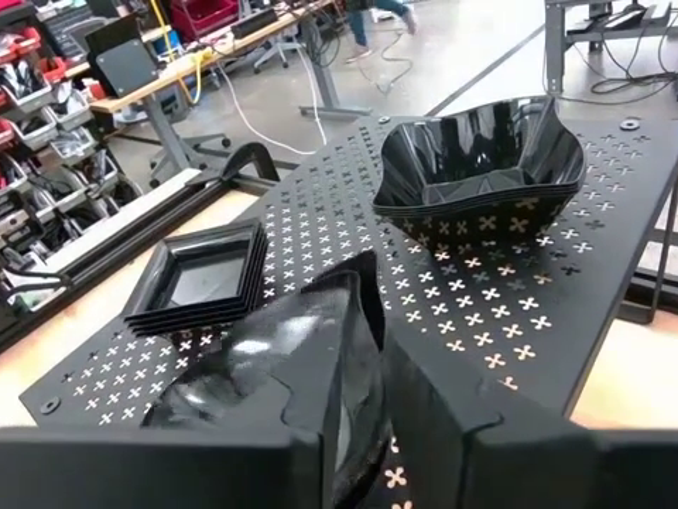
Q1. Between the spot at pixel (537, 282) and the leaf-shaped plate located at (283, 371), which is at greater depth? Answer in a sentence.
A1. Of the spot at pixel (537, 282) and the leaf-shaped plate located at (283, 371), the more distant from the viewpoint is the spot at pixel (537, 282).

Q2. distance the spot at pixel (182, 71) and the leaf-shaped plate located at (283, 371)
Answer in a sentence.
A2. The direct distance between the spot at pixel (182, 71) and the leaf-shaped plate located at (283, 371) works out to 2.234 m.

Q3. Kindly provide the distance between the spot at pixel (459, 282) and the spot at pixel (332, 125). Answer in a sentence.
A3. The direct distance between the spot at pixel (459, 282) and the spot at pixel (332, 125) works out to 2.771 m.

